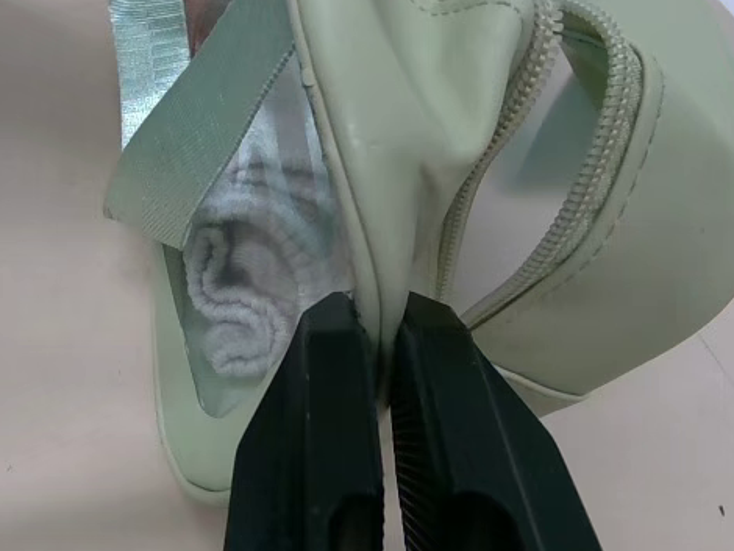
Which of these two is further from the camera: the point at (200,458), the point at (347,398)?
The point at (200,458)

Which of these two is further from the camera: the point at (569,495), the point at (164,300)?
The point at (164,300)

Which of these two is further from the camera: the point at (111,291), the point at (67,473)?
The point at (111,291)

How far are the point at (67,473) and the point at (452,105) from each other?
14.7 cm

